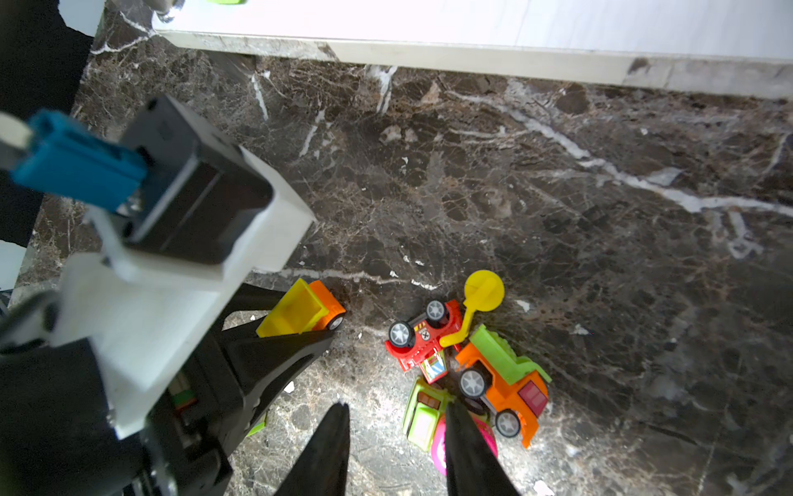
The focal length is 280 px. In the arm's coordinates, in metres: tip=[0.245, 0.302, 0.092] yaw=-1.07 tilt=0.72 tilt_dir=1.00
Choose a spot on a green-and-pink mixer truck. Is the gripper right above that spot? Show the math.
Green-and-pink mixer truck: pixel (423, 418)
Spot straight below the gripper: (437, 372)
Error right in the picture ~ -0.006 m
Error up in the picture ~ -0.019 m
Picture right, in the arm's axes = (cos(yaw), sin(yaw)) = (cos(-1.07), sin(-1.07)) = (0.480, -0.877)
Picture up, in the arm's axes = (-sin(yaw), cos(yaw)) = (0.877, 0.480)
Move = error right * picture right + error up * picture up = -0.006 * (0.480, -0.877) + (-0.019) * (0.877, 0.480) = (-0.020, -0.004) m
New position = tip + move = (0.245, 0.302) + (-0.020, -0.004) = (0.225, 0.298) m
Distance to move = sqrt((-0.020)**2 + (-0.004)**2) = 0.02040 m
Lined up (within 0.02 m)? 0.02040 >= 0.02, so no
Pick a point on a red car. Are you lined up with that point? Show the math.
Red car: pixel (423, 338)
Spot straight below the gripper: (437, 372)
Error right in the picture ~ -0.006 m
Error up in the picture ~ 0.017 m
Picture right, in the arm's axes = (cos(yaw), sin(yaw)) = (cos(-1.07), sin(-1.07)) = (0.480, -0.877)
Picture up, in the arm's axes = (-sin(yaw), cos(yaw)) = (0.877, 0.480)
Move = error right * picture right + error up * picture up = -0.006 * (0.480, -0.877) + 0.017 * (0.877, 0.480) = (0.012, 0.013) m
New position = tip + move = (0.245, 0.302) + (0.012, 0.013) = (0.257, 0.315) m
Distance to move = sqrt(0.012**2 + 0.013**2) = 0.018 m
Lined up (within 0.02 m)? 0.018 < 0.02, so yes
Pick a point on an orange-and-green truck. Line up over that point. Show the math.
Orange-and-green truck: pixel (502, 377)
Spot straight below the gripper: (437, 372)
Error right in the picture ~ 0.033 m
Error up in the picture ~ 0.001 m
Picture right, in the arm's axes = (cos(yaw), sin(yaw)) = (cos(-1.07), sin(-1.07)) = (0.480, -0.877)
Picture up, in the arm's axes = (-sin(yaw), cos(yaw)) = (0.877, 0.480)
Move = error right * picture right + error up * picture up = 0.033 * (0.480, -0.877) + 0.001 * (0.877, 0.480) = (0.017, -0.028) m
New position = tip + move = (0.245, 0.302) + (0.017, -0.028) = (0.262, 0.274) m
Distance to move = sqrt(0.017**2 + (-0.028)**2) = 0.033 m
Already lined up (within 0.02 m)? 0.033 >= 0.02, so no
